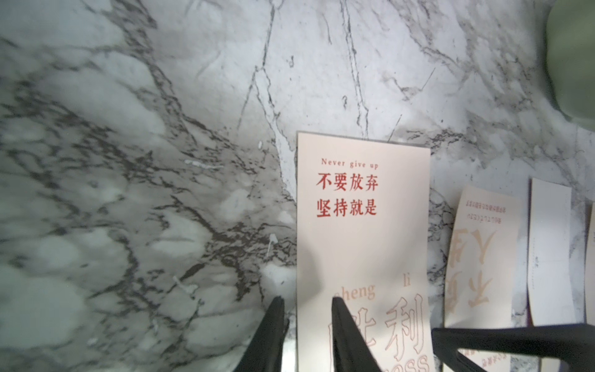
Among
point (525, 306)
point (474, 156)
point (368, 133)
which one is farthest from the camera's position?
point (525, 306)

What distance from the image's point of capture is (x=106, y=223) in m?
0.071

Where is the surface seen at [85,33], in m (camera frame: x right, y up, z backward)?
(-0.072, 0.048, -0.069)

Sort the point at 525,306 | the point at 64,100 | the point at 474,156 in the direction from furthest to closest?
the point at 525,306 > the point at 474,156 > the point at 64,100

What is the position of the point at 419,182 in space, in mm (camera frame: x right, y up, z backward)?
(71, 4, -130)

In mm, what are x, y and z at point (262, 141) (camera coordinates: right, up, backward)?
(-18, 20, -92)

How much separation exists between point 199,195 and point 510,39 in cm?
26.0

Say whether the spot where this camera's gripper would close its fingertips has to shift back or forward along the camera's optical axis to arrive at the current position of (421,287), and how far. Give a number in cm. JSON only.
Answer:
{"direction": "forward", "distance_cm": 3.5}

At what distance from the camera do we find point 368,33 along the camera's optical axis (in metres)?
0.115

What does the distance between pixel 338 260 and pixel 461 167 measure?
11.2 cm

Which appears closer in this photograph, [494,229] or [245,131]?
[245,131]

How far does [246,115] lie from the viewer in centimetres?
8.9

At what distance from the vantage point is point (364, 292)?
0.112 metres

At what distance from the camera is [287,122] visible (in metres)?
0.096

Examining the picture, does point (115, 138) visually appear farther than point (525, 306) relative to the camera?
No

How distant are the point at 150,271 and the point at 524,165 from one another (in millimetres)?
274

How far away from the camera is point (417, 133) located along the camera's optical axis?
129 millimetres

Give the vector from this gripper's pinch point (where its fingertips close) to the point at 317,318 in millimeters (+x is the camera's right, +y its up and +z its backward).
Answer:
(6, -8, -6)

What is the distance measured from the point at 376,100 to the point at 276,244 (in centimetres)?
9.1

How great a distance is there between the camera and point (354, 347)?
65 mm

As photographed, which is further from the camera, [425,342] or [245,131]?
[425,342]

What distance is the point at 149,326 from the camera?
7.5 cm

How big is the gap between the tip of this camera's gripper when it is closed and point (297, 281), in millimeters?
11

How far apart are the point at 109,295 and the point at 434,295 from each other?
166mm

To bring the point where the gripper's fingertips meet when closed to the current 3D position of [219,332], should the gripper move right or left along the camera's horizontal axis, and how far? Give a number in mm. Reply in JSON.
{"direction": "left", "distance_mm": 34}

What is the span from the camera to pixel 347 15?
0.358ft

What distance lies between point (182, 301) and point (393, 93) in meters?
0.142
